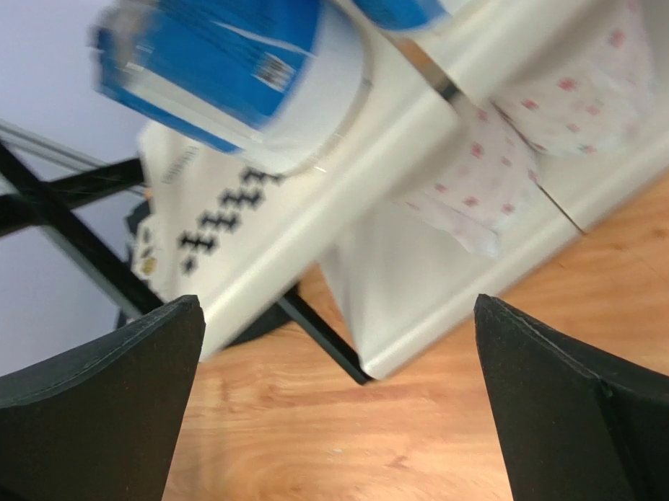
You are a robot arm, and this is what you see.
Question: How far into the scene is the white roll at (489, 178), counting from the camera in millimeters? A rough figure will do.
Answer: 341

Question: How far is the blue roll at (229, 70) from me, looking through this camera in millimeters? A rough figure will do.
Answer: 199

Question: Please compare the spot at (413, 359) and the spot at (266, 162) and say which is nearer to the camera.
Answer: spot at (266, 162)

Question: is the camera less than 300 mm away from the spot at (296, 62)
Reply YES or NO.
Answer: YES.

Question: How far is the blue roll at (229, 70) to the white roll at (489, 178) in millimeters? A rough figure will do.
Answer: 215

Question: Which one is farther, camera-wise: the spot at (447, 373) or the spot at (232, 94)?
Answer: spot at (447, 373)

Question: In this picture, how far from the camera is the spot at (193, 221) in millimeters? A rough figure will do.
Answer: 342

